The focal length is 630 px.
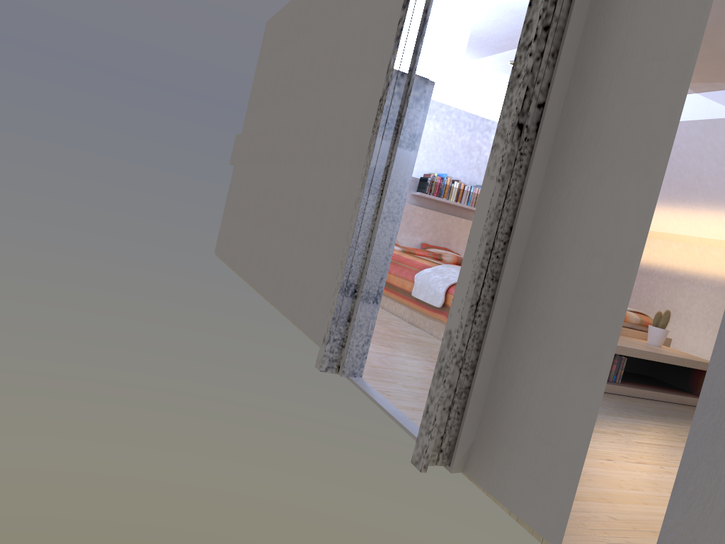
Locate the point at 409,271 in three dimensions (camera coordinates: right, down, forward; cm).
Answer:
(37, 0, 495)

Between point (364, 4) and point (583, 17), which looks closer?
point (583, 17)

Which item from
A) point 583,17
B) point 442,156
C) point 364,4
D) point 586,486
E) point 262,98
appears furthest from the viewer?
point 442,156

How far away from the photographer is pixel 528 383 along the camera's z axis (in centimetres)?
174

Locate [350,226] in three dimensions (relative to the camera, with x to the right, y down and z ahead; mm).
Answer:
(-53, -197, 2709)

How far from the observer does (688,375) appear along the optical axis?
4.44 m

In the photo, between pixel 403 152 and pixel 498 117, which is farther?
pixel 498 117

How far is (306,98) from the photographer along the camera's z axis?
4.39m

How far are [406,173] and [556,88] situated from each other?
93cm

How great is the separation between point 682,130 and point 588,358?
4894mm

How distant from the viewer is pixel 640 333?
4778 mm

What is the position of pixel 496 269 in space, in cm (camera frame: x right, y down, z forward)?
(40, -1, 188)

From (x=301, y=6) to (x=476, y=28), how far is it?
4.68ft

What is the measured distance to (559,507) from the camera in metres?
1.55

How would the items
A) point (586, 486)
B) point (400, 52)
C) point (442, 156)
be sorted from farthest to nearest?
point (442, 156)
point (400, 52)
point (586, 486)

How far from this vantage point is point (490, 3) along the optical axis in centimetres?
446

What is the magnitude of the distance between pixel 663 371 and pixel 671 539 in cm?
331

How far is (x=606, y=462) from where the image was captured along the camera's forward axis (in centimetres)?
239

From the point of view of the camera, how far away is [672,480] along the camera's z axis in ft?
7.74

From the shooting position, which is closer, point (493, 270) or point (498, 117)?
point (493, 270)

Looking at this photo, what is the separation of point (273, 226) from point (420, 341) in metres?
1.37

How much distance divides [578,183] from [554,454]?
72 centimetres

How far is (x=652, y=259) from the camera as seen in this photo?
264 inches
